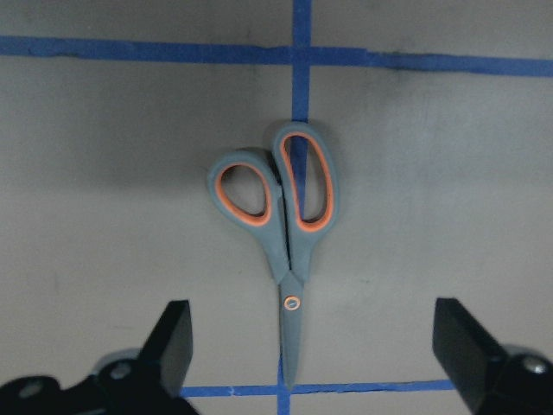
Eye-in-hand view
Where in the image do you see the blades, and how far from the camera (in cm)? (289, 336), 30.2 centimeters
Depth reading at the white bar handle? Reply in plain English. This photo doesn't show any white bar handle.
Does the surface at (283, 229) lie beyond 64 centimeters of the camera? No.
